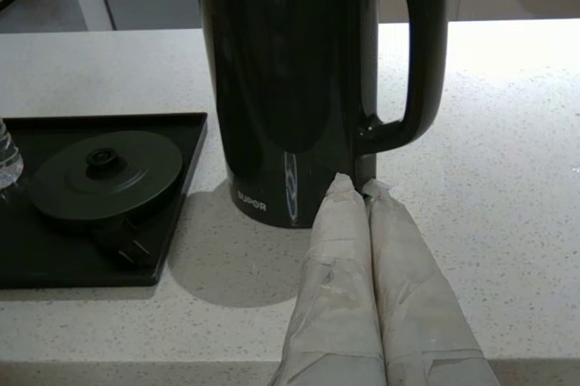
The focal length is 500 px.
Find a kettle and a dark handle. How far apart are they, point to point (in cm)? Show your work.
Kettle: pixel (288, 12), depth ≈ 31.1 cm
Dark handle: pixel (399, 131), depth ≈ 35.6 cm
Offset in the image plane ≈ 9.9 cm
Depth offset = 35.6 - 31.1 = 4.5 cm
Distance = √(offset in the image plane² + depth offset²) = √(9.9² + 4.5²) = 10.9 cm
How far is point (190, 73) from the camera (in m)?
0.642
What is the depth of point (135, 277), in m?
0.389
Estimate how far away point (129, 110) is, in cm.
59.0
